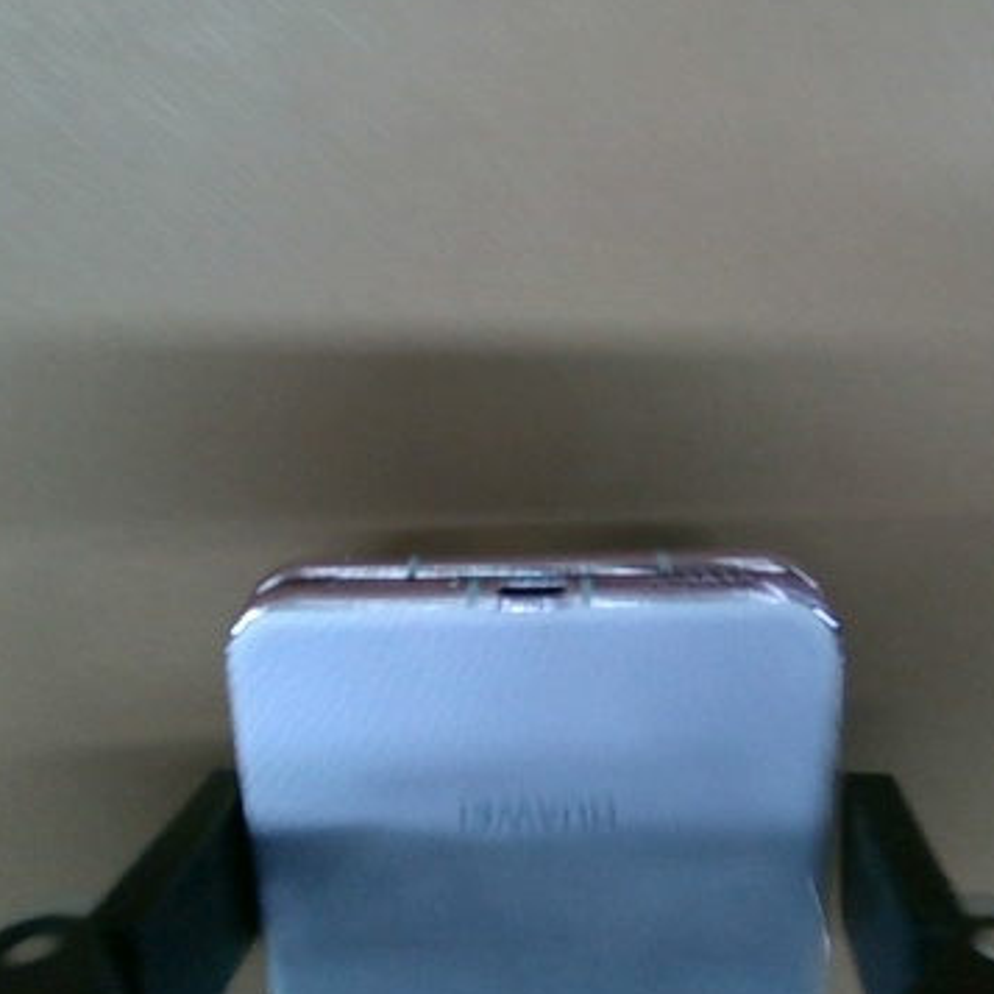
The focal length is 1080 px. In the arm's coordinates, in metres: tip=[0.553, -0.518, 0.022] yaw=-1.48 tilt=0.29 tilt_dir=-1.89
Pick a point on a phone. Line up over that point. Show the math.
Phone: pixel (541, 778)
Going straight down, the gripper lands at: (553, 807)
Error right in the picture: about -0.006 m
Error up in the picture: about 0.020 m
Picture right, in the arm's axes = (cos(yaw), sin(yaw)) = (cos(-1.48), sin(-1.48)) = (0.091, -0.996)
Picture up, in the arm's axes = (-sin(yaw), cos(yaw)) = (0.996, 0.091)
Move = error right * picture right + error up * picture up = -0.006 * (0.091, -0.996) + 0.020 * (0.996, 0.091) = (0.019, 0.008) m
Target = tip + move = (0.553, -0.518) + (0.019, 0.008) = (0.572, -0.510) m
Length of the move = sqrt(0.019^2 + 0.008^2) = 0.021 m
Lined up already (within 0.02 m)? 0.021 >= 0.02, so no
